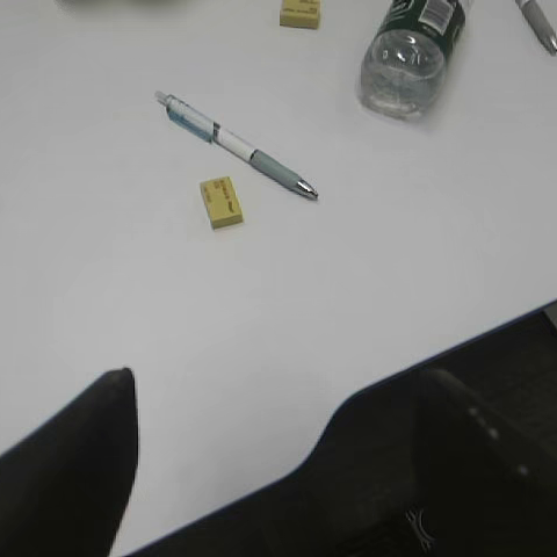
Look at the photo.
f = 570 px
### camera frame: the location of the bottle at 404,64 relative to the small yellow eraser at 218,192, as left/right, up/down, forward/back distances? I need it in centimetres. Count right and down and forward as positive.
(+12.7, -8.9, +1.3)

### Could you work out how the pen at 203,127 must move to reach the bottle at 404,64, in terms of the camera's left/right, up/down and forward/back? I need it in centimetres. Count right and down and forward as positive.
(+14.1, -3.9, -1.8)

